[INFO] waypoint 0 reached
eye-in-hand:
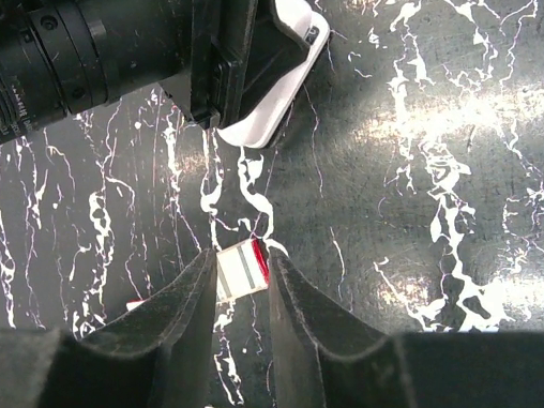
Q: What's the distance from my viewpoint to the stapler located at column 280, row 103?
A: Somewhere near 29.8 cm.
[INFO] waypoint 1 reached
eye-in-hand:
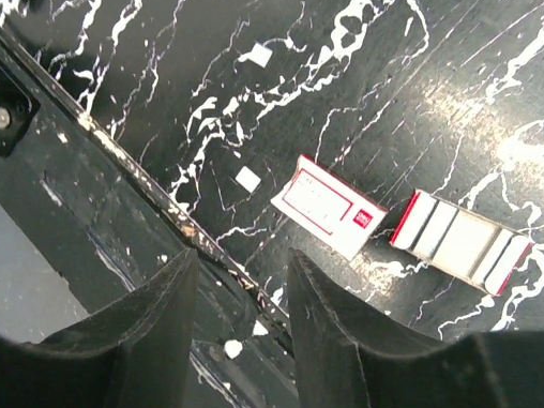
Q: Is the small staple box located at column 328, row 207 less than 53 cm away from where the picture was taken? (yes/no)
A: Yes
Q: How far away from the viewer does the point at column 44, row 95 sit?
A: Depth: 37.3 cm.
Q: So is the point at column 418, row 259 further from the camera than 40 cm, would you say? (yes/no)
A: No
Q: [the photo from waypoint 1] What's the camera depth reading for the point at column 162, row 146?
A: It's roughly 33.3 cm from the lens.
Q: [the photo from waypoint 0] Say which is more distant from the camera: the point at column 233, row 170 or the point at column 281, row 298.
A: That's the point at column 233, row 170.
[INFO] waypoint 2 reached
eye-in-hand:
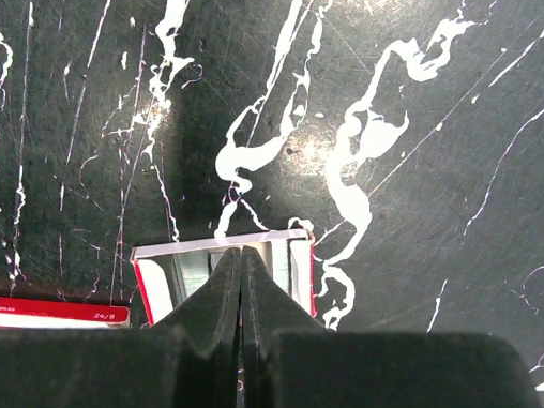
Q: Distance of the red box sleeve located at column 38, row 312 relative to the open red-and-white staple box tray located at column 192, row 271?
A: 6.5 cm or so.
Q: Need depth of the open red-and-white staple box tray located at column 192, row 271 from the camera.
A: Approximately 16.4 cm.
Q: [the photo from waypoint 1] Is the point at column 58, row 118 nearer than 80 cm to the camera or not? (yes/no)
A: Yes
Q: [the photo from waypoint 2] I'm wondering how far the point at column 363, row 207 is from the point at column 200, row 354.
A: ~13.3 cm
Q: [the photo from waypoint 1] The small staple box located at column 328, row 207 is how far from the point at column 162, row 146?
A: Close to 14.4 cm.
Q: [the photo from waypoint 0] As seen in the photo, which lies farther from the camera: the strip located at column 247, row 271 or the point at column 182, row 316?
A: The strip located at column 247, row 271.
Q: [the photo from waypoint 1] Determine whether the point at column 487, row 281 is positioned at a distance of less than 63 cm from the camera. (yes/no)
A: Yes
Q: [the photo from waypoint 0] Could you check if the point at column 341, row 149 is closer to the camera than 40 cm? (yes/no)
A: Yes
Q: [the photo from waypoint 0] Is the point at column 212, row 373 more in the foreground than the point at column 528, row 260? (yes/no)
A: No
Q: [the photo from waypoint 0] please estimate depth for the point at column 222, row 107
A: Somewhere near 21.9 cm.
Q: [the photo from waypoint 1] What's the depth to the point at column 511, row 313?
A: The point at column 511, row 313 sits about 26.0 cm away.
